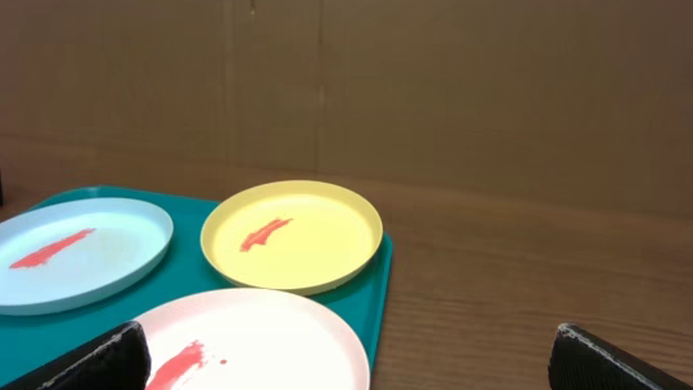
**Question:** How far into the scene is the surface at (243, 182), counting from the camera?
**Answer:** 0.611 meters.

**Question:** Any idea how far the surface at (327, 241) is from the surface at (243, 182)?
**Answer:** 0.220 meters.

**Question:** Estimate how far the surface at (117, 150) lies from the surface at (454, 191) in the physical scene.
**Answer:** 0.546 meters.

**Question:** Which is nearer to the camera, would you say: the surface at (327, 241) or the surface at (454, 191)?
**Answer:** The surface at (327, 241).

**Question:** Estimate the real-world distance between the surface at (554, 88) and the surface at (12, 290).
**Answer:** 0.630 meters.

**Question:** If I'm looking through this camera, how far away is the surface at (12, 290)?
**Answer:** 0.364 meters.

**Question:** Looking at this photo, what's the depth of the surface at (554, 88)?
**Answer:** 0.543 meters.

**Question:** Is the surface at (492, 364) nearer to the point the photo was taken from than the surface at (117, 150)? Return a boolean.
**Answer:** True

